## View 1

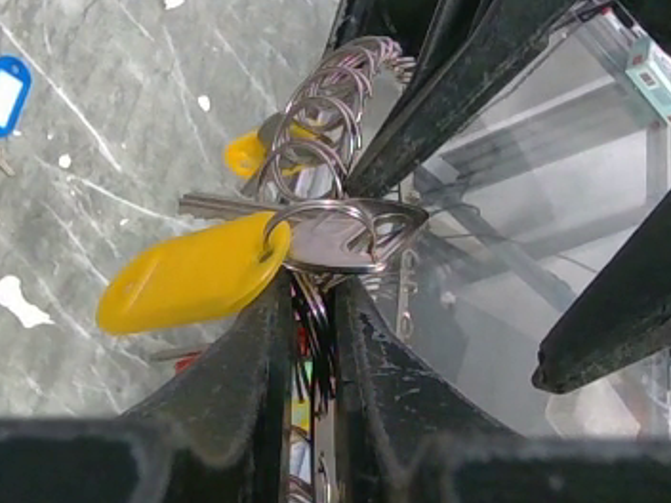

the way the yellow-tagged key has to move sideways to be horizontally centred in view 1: right.
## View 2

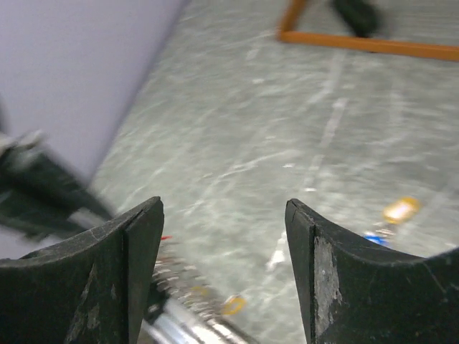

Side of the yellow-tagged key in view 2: right.
